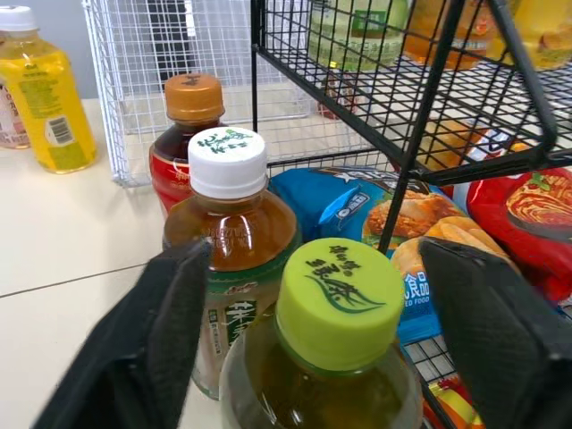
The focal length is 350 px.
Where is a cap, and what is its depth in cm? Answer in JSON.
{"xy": [340, 298], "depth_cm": 7.6}
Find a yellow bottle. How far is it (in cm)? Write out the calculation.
Position in the image: (37, 76)
Edge pixels: (14, 100), (72, 72)
Span in pixels = sqrt((72 - 14)**2 + (100 - 72)**2) = 64 px
Real span ~ 6.0 cm
Distance = focal length * real span / span in pixels = 350 * 6.0 / 64 = 32.8 cm
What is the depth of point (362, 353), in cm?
7.6
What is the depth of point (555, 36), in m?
0.231
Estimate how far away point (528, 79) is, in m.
0.083
